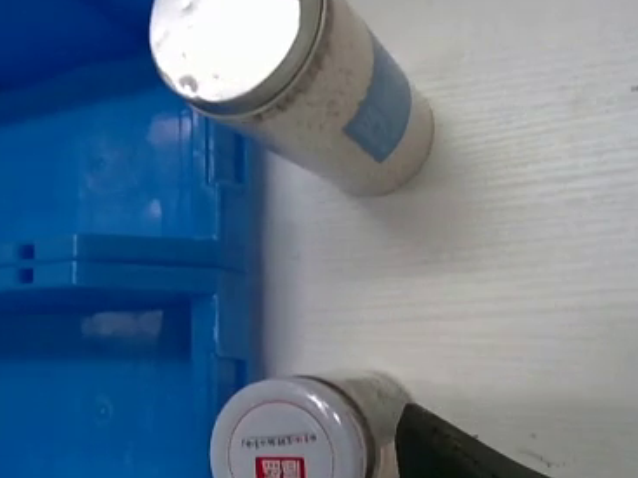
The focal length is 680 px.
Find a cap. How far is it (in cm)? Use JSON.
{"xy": [287, 449], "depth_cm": 25.6}
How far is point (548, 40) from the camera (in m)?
0.298
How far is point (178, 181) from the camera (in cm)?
39.3
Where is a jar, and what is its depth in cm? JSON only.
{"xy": [261, 42], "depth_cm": 20.2}
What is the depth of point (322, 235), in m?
0.351
